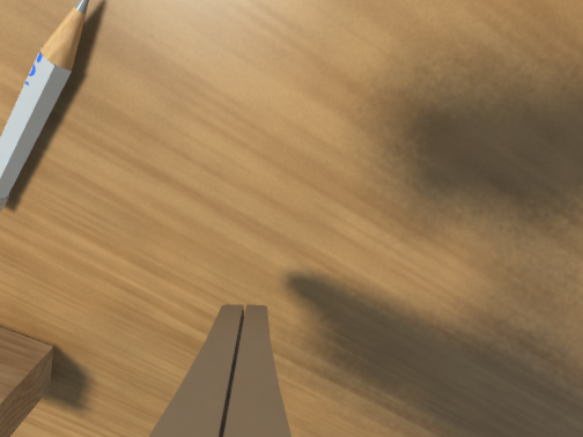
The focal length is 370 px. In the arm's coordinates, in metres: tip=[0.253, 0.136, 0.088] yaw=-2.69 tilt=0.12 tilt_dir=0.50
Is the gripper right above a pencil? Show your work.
Pencil: pixel (30, 111)
Where the gripper would land: (266, 251)
Offset right in the picture ≈ -0.072 m
Offset up in the picture ≈ 0.048 m
Picture right, in the arm's axes = (cos(yaw), sin(yaw)) = (cos(-2.69), sin(-2.69)) = (-0.900, -0.436)
Picture up, in the arm's axes = (-sin(yaw), cos(yaw)) = (0.436, -0.900)
Move = offset right × picture right + offset up × picture up = -0.072 × (-0.900, -0.436) + 0.048 × (0.436, -0.900) = (0.086, -0.012) m
Goal = tip + move = (0.253, 0.136) + (0.086, -0.012) = (0.339, 0.124) m
Length of the move = √(0.086² + (-0.012)²) = 0.087 m
Lined up (within 0.02 m)? 0.087 ≥ 0.02, so no
